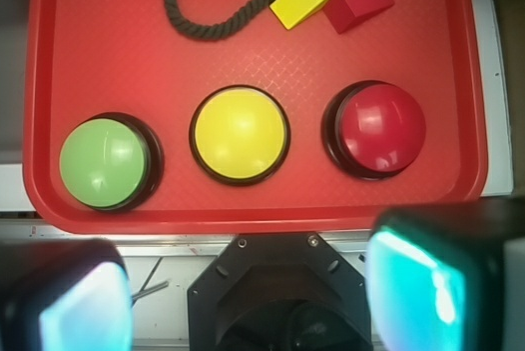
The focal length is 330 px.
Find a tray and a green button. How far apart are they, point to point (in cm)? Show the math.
Tray: pixel (107, 53), depth ≈ 30.6 cm
Green button: pixel (103, 155), depth ≈ 26.1 cm
Difference across the image ≈ 9.5 cm
Depth difference = 30.6 − 26.1 = 4.5 cm
Straight-line distance = √(difference across the image² + depth difference²) = √(9.5² + 4.5²) = 10.5 cm
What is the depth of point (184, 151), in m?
0.298
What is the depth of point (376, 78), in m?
0.305
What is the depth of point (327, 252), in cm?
27.4
